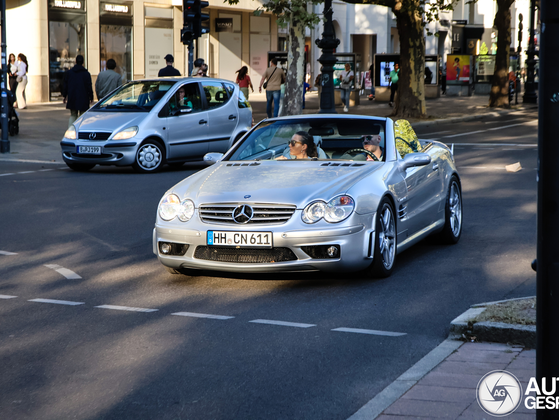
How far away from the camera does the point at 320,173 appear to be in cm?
698

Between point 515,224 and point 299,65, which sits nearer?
point 515,224

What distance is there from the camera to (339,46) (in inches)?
2141

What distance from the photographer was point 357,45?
58863 millimetres

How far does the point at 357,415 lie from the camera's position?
382 cm

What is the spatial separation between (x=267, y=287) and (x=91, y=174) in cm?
917

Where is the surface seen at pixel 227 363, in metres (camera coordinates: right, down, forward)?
(-0.29, 0.86, 4.73)

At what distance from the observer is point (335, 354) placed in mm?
4868

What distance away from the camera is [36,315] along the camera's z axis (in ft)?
19.3

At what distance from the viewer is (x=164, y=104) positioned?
15469 millimetres

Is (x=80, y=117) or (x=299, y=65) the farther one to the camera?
(x=299, y=65)

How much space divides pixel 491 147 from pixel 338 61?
1637cm

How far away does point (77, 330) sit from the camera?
5472mm

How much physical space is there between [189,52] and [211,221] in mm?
14252

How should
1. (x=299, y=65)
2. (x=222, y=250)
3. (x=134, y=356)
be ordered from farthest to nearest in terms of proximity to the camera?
(x=299, y=65) > (x=222, y=250) > (x=134, y=356)

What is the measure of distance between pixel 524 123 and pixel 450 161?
70.2 ft

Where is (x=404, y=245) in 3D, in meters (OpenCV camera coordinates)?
(1.07, 0.30, 7.28)

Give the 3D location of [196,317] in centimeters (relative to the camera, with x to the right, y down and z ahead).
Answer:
(-57, 73, 577)

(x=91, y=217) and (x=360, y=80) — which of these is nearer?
(x=91, y=217)

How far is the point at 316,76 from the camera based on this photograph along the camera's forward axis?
5285 cm

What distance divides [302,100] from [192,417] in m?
24.5

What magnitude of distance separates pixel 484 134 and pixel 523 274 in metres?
17.8

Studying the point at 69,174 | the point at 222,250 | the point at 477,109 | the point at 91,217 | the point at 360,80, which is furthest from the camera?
the point at 360,80
